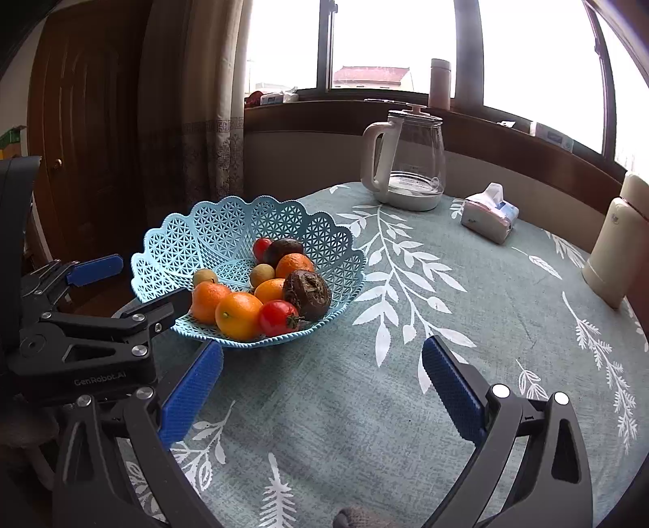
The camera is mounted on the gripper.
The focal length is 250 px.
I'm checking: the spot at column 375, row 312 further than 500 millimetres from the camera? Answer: no
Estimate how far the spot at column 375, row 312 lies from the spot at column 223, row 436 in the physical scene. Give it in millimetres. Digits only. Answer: 171
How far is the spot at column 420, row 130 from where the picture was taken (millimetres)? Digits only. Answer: 387
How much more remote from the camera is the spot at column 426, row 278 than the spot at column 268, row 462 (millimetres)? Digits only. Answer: 157
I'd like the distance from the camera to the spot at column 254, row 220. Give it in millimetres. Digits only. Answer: 300
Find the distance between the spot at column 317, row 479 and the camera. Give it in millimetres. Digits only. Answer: 111
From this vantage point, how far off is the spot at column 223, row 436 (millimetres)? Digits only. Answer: 130
